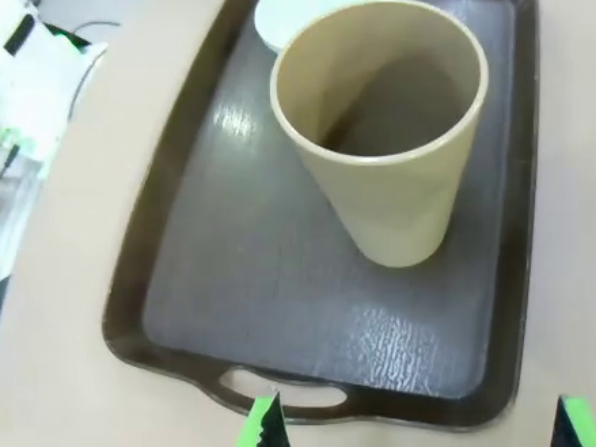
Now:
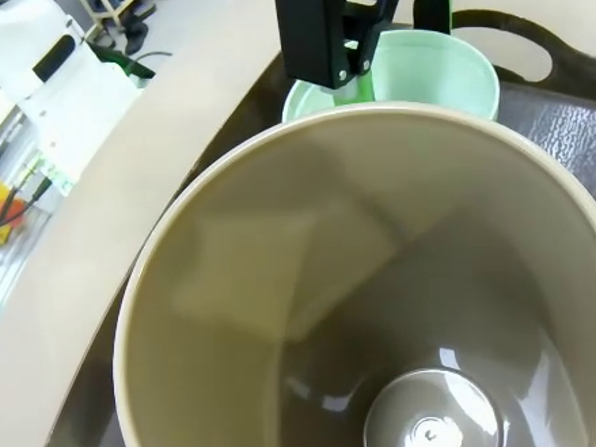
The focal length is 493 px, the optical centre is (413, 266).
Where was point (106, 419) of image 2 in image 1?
[151, 268]
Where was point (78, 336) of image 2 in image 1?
[107, 224]
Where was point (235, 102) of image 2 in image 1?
[196, 34]
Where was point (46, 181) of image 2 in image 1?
[15, 148]
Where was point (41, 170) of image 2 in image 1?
[9, 139]
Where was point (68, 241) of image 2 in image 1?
[77, 164]
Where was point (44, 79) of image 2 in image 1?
[13, 53]
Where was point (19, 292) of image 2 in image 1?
[39, 217]
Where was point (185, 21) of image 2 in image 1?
[72, 5]
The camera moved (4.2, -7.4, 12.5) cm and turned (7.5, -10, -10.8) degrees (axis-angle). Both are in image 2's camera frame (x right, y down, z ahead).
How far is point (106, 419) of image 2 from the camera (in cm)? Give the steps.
In image 1: (151, 268)
Lens distortion: too large to triangulate
Depth ≈ 24.1 cm
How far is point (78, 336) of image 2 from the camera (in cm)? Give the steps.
In image 1: (107, 224)
Lens distortion: too large to triangulate
Depth ≈ 27.7 cm
